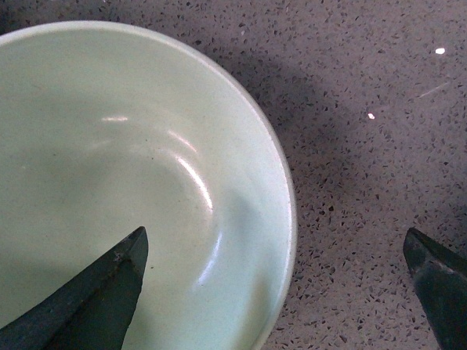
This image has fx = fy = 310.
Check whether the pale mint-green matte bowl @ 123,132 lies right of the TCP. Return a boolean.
false
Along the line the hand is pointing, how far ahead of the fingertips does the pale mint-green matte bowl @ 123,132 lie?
6.1 cm
